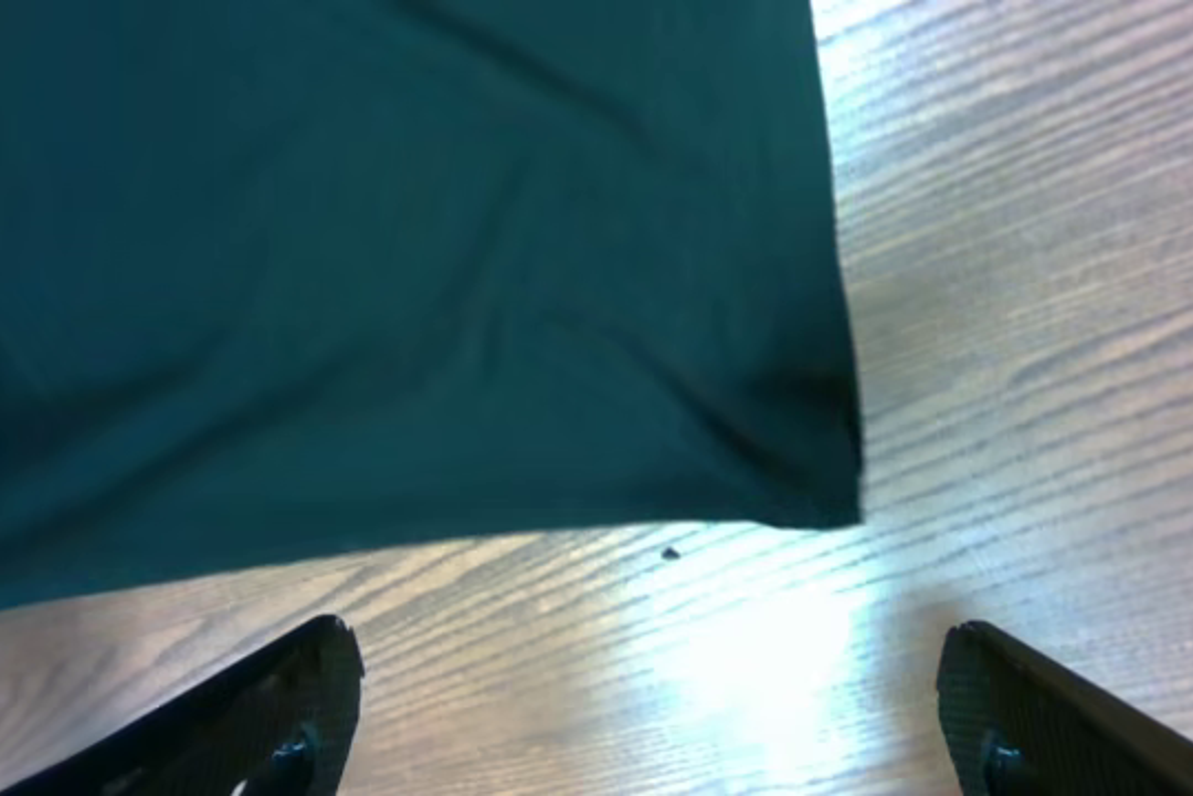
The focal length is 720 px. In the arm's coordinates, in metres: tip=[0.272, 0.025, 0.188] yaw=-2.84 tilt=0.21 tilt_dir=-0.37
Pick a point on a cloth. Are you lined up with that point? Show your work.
Cloth: at (396, 275)
Spot straight below the gripper: (733, 337)
Gap right in the picture ≈ -0.141 m
Gap up in the picture ≈ 0.021 m
Picture right, in the arm's axes = (cos(yaw), sin(yaw)) = (cos(-2.84), sin(-2.84)) = (-0.955, -0.297)
Picture up, in the arm's axes = (-sin(yaw), cos(yaw)) = (0.297, -0.955)
Move = gap right · picture right + gap up · picture up = -0.141 · (-0.955, -0.297) + 0.021 · (0.297, -0.955) = (0.141, 0.022) m
Target = tip + move = (0.272, 0.025) + (0.141, 0.022) = (0.413, 0.047) m
Distance to move = √(0.141² + 0.022²) = 0.143 m
Lined up (within 0.02 m)? 0.143 ≥ 0.02, so no
